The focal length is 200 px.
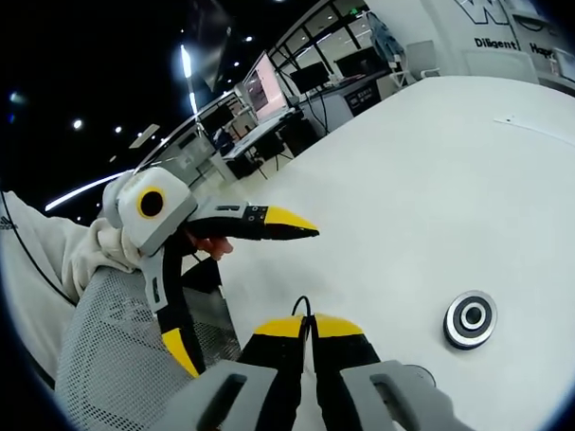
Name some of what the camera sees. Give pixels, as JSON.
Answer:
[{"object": "ring", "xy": [301, 307]}, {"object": "wheel", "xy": [471, 316]}]

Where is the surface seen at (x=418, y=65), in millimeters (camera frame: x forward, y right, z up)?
(1334, 1337, 1619)

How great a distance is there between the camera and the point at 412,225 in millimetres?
184

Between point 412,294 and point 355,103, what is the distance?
2194 mm

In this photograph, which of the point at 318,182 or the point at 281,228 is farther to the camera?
the point at 318,182

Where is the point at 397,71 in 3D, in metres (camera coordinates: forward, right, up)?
(1.629, 1.233, 1.703)

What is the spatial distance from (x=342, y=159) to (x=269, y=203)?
0.179 meters

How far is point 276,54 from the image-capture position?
150.15 inches

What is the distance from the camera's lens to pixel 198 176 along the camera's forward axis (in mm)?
4975

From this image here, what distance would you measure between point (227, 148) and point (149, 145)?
5.292 meters

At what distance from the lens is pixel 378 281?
16.4 cm

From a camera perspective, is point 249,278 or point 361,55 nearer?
point 249,278

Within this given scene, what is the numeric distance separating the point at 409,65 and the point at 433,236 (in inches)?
95.15

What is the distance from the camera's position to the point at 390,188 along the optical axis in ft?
0.810

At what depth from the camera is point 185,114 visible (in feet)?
14.288

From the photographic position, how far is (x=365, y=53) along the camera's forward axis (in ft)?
6.717

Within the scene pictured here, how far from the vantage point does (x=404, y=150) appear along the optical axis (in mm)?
295

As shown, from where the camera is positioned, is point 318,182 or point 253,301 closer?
point 253,301
